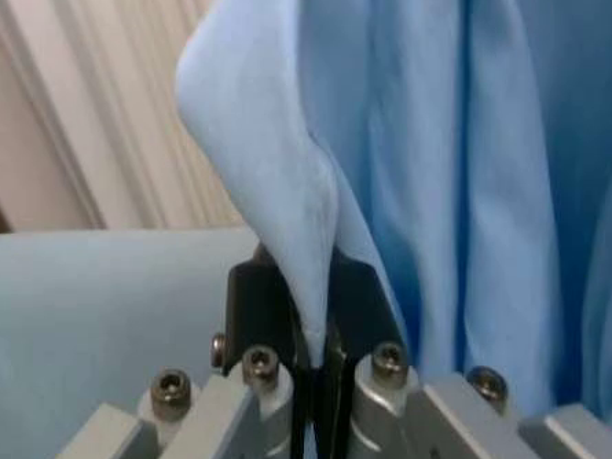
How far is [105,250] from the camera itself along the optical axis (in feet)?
1.55

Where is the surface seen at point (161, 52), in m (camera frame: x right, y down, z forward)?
(-0.268, -0.245, 0.803)

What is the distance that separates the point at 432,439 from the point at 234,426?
0.123 ft

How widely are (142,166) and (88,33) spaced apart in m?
0.21

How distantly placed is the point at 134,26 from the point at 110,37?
4.6cm

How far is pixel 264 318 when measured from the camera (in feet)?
0.36

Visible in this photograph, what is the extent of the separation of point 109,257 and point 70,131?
453 millimetres

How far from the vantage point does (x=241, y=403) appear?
8.0 centimetres

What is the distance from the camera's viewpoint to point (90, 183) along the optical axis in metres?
0.86

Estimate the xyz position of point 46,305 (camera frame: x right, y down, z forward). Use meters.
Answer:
(-0.291, 0.064, 0.459)

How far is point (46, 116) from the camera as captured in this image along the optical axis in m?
0.81

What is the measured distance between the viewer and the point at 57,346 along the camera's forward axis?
47.3 cm

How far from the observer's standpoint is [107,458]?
0.225 feet

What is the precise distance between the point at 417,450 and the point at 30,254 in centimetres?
48.7

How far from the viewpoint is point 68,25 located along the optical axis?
2.475ft

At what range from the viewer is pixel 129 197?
2.912ft

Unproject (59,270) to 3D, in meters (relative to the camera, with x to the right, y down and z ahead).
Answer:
(-0.272, 0.033, 0.457)

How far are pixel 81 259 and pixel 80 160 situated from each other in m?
0.45
